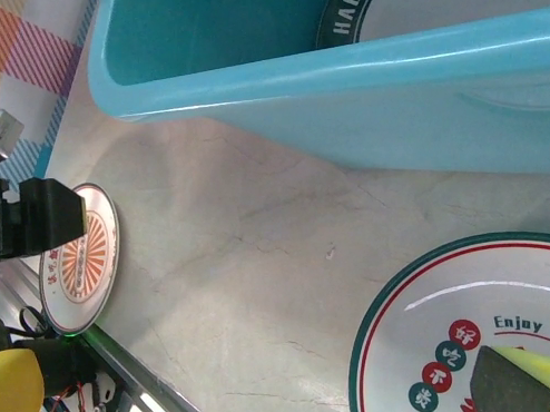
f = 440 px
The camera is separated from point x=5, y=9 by 61.7 centimeters.
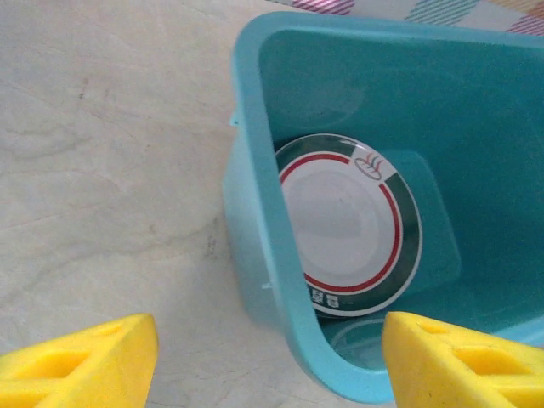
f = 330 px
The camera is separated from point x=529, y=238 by 34.2 centimeters.
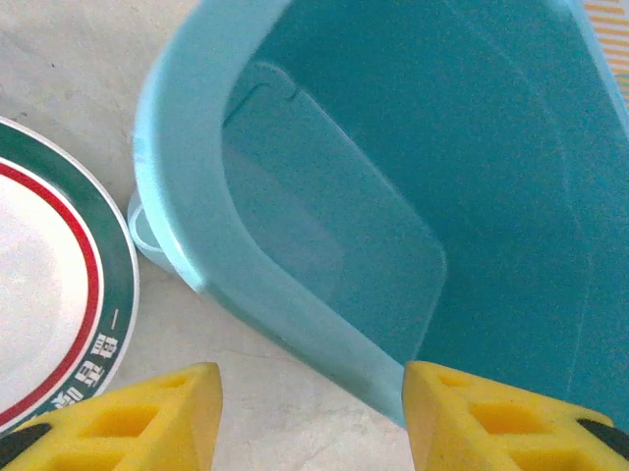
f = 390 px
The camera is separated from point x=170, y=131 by 7.7 centimeters.
